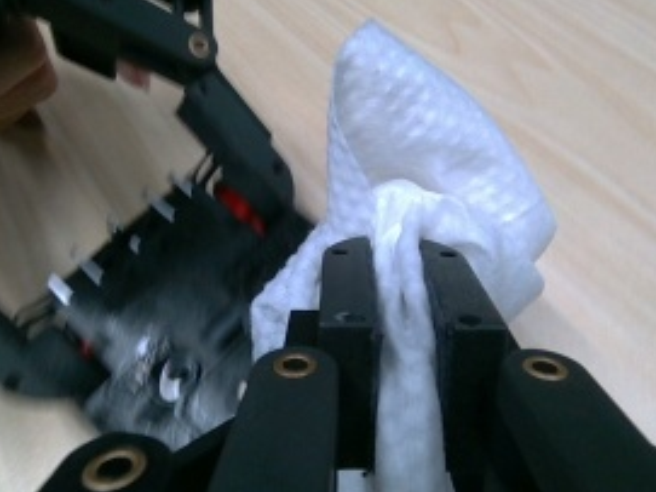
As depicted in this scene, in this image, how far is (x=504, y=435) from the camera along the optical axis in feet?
0.204

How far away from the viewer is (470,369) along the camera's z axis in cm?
7.0

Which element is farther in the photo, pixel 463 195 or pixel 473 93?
pixel 473 93

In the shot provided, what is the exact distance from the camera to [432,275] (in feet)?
0.276

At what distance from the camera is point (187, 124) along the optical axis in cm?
14.1

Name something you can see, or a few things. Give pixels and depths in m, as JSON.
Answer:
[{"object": "bunched white wet wipe", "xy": [429, 180], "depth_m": 0.104}]

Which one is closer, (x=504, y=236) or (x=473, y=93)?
(x=504, y=236)

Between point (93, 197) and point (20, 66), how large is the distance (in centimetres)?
4.7

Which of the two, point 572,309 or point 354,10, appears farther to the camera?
point 354,10

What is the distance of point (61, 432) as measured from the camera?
0.460 ft

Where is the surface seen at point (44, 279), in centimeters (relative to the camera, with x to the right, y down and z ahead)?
(-9.0, 1.1, 16.8)

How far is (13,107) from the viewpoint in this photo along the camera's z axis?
17.0 cm

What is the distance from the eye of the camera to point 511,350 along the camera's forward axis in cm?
7.1

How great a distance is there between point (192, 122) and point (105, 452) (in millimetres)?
100

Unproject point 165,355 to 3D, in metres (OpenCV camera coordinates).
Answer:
(-0.037, 0.025, 0.122)

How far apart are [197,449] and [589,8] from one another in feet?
0.829

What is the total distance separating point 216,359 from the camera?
0.123m
